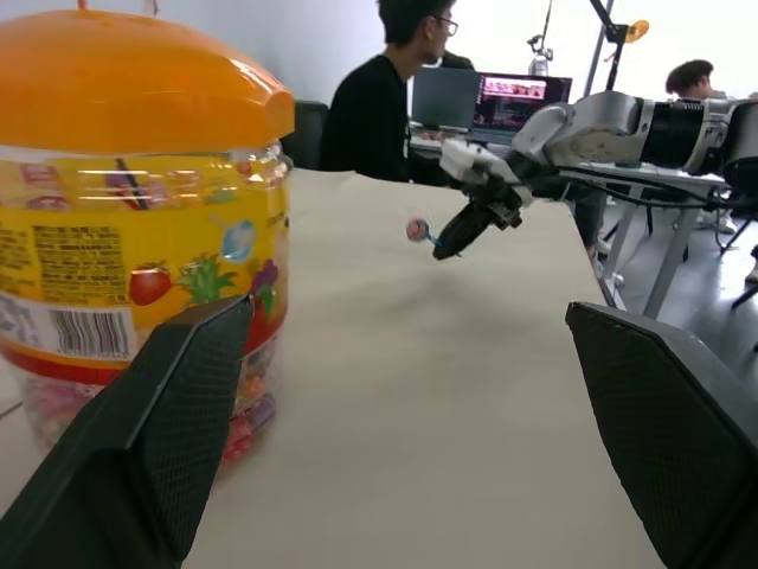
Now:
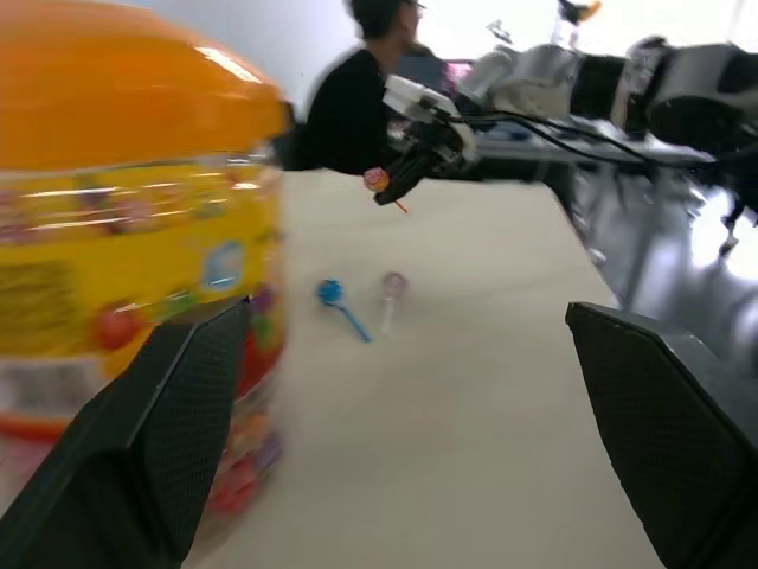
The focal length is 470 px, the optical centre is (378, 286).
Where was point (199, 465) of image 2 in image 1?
on the gripper
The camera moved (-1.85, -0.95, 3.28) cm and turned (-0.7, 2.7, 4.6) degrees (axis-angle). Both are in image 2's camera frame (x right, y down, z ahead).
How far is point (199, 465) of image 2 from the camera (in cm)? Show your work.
Same point in image 1: it moves with the camera, so can't triangulate
Depth by eye ≈ 7.2 cm
